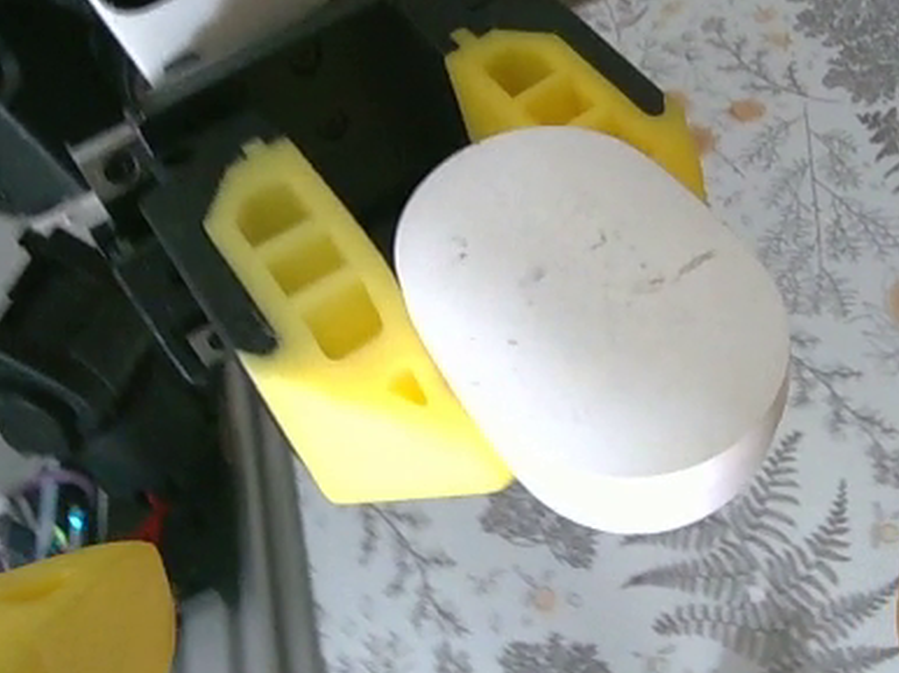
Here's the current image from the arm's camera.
To get my fingers lined up with the case at pixel (592, 317), which way and how far do I move sideways (mm)?
=> 7 mm right
How far away along the pointing direction is the case at pixel (592, 317) from the gripper fingertips (mm)?
=> 28 mm
Should the gripper go up or down in the onboard camera view so it's aimed squarely at the case at pixel (592, 317)?
A) down
B) up
=> B
